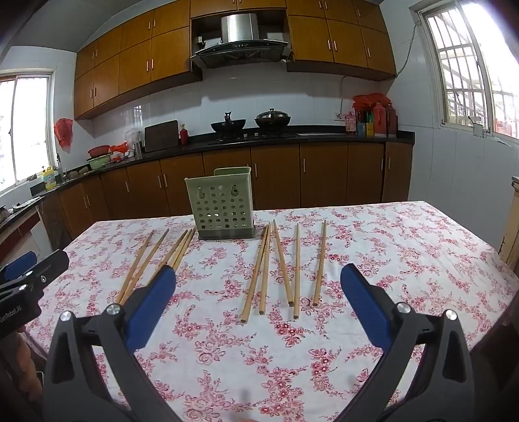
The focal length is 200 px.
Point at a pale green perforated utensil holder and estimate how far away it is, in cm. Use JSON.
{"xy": [220, 200], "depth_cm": 39.9}
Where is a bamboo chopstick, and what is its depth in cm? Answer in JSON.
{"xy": [246, 312], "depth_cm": 24.6}
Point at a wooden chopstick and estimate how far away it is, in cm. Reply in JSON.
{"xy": [282, 258], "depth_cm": 35.4}
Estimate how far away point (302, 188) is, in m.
1.604
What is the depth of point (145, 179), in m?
1.539
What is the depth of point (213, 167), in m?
1.528
